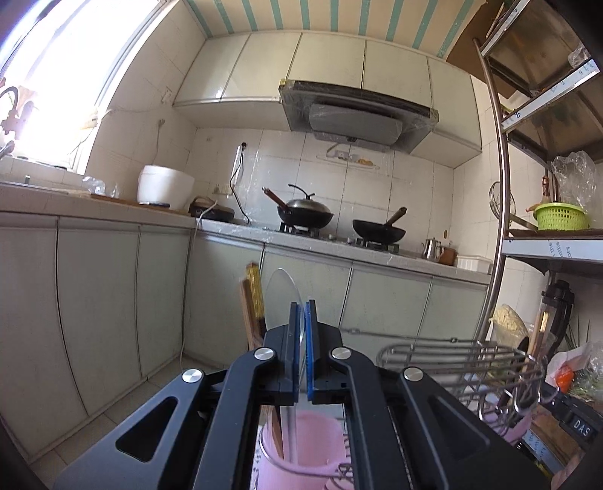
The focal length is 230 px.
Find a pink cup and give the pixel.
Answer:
(301, 456)

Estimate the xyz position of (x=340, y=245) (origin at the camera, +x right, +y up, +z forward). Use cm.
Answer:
(16.1, 1.4, 95.8)

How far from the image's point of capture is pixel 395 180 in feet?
4.82

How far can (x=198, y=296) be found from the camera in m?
1.03

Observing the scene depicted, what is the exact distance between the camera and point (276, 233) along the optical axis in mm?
984

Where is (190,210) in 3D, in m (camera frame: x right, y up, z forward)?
(-0.631, 0.216, 1.197)

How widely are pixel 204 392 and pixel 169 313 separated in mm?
1052

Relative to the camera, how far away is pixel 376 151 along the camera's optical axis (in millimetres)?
1474

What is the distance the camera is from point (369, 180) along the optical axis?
148.6cm

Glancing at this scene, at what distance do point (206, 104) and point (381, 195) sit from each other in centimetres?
131.7

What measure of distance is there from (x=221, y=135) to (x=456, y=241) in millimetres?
1873

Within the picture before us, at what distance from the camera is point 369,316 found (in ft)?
3.16

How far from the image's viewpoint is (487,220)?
0.98m

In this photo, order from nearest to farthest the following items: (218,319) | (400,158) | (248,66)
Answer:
(218,319), (248,66), (400,158)

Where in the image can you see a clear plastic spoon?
[280,297]

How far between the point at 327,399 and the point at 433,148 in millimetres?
1617

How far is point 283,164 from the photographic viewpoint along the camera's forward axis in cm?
153.2

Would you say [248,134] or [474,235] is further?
[248,134]

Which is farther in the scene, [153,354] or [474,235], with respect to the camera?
[474,235]
